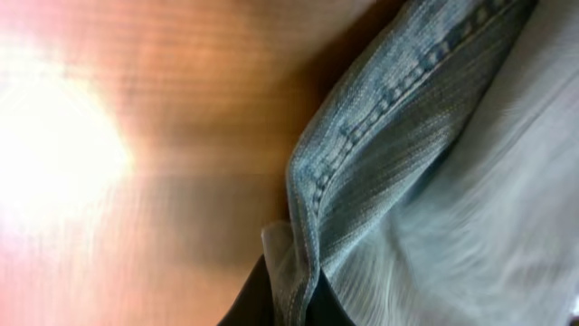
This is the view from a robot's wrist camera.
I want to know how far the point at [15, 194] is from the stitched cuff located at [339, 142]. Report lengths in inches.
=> Approx. 3.4 inches.
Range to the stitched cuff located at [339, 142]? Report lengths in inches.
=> Approx. 3.4 inches.
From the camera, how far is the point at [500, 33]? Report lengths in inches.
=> Approx. 3.2 inches.
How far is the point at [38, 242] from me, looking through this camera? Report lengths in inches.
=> Approx. 3.4 inches.
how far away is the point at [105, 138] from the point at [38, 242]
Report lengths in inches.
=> Approx. 1.8 inches.
